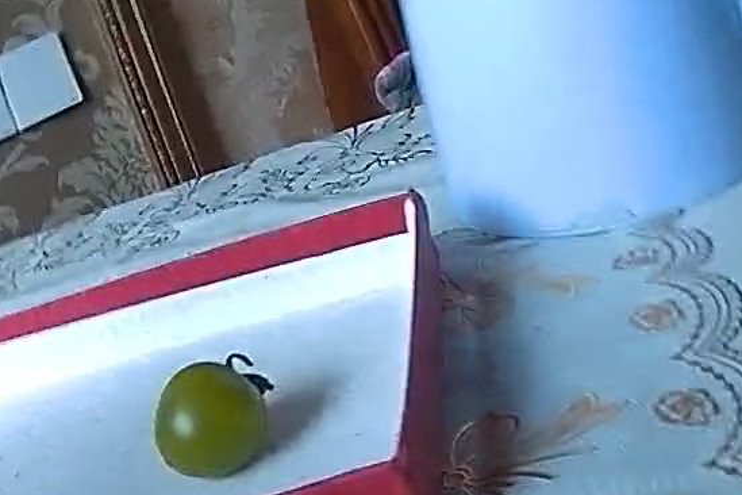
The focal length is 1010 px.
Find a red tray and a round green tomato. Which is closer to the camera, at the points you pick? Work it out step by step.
Red tray: at (4, 480), depth: about 34.4 cm
Round green tomato: at (214, 413), depth: about 28.7 cm
Depths: 28.7 < 34.4
Closer: round green tomato
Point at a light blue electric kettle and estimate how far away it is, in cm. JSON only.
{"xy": [581, 4], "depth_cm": 37.2}
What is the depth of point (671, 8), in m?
0.38
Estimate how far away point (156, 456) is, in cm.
32.4
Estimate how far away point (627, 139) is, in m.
0.39
